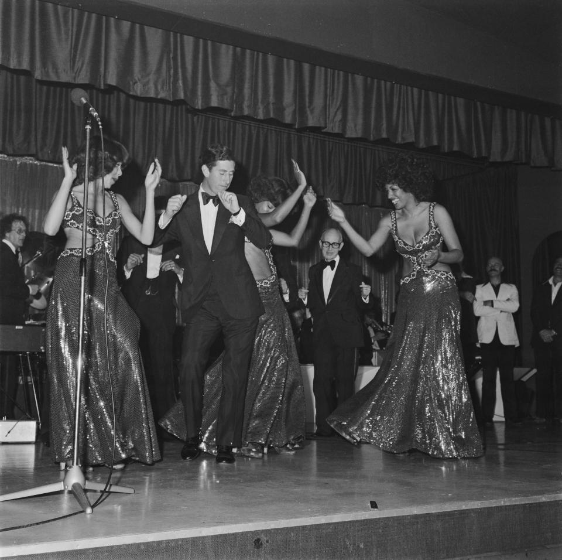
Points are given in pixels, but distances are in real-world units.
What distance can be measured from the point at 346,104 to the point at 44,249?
152 inches

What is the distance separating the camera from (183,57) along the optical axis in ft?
19.1

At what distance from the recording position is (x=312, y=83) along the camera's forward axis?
21.3 ft

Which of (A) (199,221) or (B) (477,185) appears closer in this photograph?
(A) (199,221)

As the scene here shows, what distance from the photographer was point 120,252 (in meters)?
7.11

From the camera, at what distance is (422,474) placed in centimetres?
368

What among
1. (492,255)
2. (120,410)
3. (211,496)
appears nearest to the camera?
(211,496)

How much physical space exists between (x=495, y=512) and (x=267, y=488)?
1023mm

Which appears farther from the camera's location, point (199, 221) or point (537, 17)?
point (537, 17)

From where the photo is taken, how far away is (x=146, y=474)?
3.55 meters

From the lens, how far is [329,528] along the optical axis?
2604 mm

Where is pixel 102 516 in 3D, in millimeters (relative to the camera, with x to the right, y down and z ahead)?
(-670, 887, 2561)

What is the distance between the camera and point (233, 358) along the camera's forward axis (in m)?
4.07

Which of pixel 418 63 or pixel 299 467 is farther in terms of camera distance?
pixel 418 63

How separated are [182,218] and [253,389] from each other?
4.06 feet

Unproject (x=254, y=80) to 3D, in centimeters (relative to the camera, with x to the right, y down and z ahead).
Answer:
(-24, -182, 623)

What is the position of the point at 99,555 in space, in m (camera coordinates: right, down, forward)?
(-0.59, 0.89, 2.21)

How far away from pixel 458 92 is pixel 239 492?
215 inches

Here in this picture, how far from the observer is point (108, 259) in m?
3.82

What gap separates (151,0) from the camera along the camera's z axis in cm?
531

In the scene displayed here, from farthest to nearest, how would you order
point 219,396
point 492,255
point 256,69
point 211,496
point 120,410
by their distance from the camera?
1. point 492,255
2. point 256,69
3. point 219,396
4. point 120,410
5. point 211,496

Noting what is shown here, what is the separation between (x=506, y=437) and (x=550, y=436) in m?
0.51

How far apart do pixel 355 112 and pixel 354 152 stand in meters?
3.09
